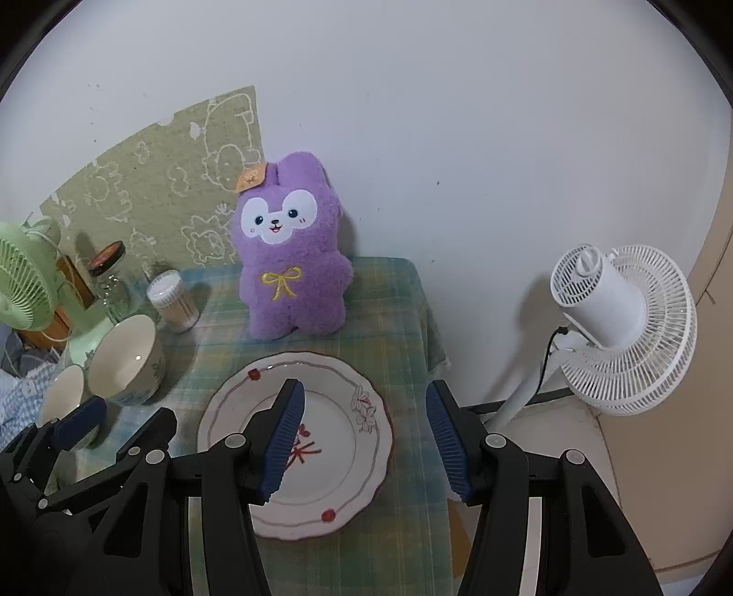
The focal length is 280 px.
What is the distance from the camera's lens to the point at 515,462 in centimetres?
6.4

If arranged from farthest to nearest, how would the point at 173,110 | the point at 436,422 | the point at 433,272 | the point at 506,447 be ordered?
the point at 433,272 > the point at 173,110 > the point at 436,422 > the point at 506,447

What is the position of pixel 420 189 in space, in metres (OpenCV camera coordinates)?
(0.077, -0.170, 0.353)

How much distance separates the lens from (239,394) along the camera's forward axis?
0.815 ft

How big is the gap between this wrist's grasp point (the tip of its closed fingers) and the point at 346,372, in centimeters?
12.7

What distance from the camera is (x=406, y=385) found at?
27.2 cm

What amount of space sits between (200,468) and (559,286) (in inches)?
16.11

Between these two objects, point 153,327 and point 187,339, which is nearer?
point 153,327

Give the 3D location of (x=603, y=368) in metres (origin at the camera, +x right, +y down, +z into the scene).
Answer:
(0.360, 0.082, 0.307)

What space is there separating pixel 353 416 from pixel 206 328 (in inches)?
9.63

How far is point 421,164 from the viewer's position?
32.7 cm

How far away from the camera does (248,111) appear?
0.263 metres

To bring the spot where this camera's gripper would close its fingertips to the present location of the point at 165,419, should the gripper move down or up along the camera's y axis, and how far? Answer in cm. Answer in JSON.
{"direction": "down", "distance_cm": 2.3}

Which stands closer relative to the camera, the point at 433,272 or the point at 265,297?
the point at 265,297

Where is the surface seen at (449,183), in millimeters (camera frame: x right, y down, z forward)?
(116, -179, 345)

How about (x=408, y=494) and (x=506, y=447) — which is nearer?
(x=506, y=447)

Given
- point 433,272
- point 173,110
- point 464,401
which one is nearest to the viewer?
point 173,110

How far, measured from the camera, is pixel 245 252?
29.1 centimetres

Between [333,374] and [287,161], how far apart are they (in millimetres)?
254

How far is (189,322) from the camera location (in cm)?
34.6

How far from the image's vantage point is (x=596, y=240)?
0.395m

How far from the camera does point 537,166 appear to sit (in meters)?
0.313

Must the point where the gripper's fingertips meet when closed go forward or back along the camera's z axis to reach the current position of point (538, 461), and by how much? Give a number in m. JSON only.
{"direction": "back", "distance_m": 0.063}

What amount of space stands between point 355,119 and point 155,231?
0.369 m

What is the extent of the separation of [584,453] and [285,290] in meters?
1.188

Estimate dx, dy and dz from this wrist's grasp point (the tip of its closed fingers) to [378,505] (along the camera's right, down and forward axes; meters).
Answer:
(0.010, 0.121, 0.064)

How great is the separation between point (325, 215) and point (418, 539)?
0.326m
